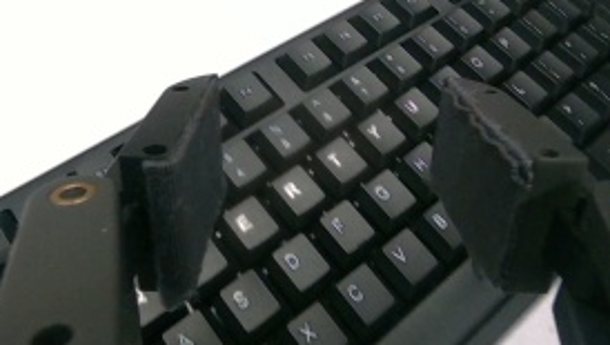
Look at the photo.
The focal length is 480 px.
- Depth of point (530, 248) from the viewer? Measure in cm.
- about 8.4 cm
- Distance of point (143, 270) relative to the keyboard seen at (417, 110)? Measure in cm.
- about 12.1 cm
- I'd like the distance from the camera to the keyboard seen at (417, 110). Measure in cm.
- about 17.7 cm
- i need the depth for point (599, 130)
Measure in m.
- about 0.190 m
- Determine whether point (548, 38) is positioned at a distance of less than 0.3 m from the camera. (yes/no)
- yes
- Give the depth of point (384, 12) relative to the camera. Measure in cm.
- about 19.8 cm
